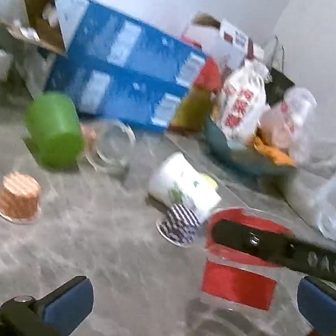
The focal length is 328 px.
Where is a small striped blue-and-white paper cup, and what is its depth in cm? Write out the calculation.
Position in the image: (179, 225)
Edge pixels: (168, 242), (189, 208)
Size in the image = √((189 - 168)² + (242 - 208)²) = 40 px
Physical size ≈ 4.8 cm
Depth = focal length × physical size / size in the image = 328 × 4.8 / 40 = 39.4 cm
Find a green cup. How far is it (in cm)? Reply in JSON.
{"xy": [55, 131], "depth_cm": 35.8}
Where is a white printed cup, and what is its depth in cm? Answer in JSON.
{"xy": [186, 183], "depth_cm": 40.9}
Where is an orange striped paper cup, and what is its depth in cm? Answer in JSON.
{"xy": [17, 196], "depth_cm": 26.6}
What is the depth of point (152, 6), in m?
0.762
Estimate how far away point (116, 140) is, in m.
0.434
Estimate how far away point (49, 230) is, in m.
0.291
